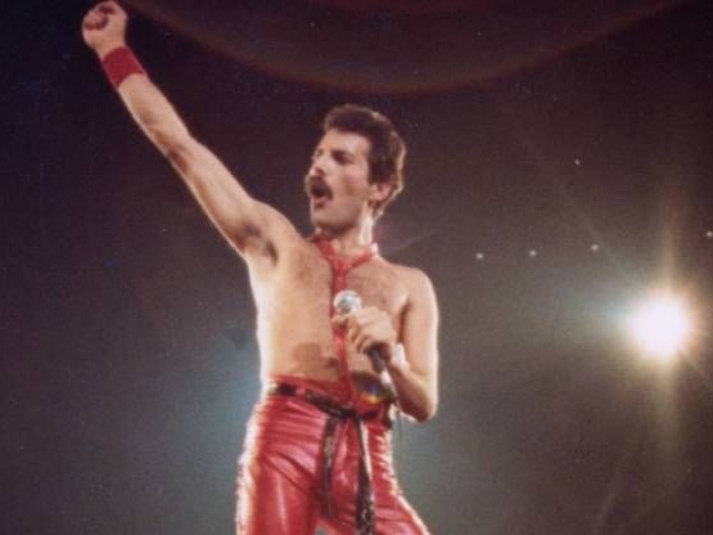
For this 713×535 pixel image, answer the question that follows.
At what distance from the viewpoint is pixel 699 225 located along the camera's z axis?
581cm

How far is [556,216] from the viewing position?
19.6 feet

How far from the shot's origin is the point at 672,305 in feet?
19.6

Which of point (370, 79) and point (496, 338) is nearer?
point (370, 79)

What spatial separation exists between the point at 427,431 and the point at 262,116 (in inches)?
99.2

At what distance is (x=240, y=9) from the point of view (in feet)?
16.2

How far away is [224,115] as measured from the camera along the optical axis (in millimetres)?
5382

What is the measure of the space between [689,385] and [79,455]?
431 centimetres

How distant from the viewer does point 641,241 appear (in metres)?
5.93

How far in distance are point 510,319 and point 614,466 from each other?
130 centimetres

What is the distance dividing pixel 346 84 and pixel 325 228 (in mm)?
2621

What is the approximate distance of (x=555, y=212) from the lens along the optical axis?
5.96 meters

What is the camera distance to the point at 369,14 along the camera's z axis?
16.6 ft

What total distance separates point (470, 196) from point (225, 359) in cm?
205

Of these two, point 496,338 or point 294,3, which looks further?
point 496,338

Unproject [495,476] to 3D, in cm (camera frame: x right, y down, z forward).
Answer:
(101, 152, 609)

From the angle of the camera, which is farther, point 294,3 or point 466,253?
point 466,253

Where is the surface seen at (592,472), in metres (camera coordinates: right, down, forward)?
(1.74, 1.51, 6.14)

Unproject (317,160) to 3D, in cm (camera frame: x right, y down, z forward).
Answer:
(-13, -36, 284)

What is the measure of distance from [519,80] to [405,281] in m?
3.06

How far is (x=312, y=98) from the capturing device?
5.29 metres
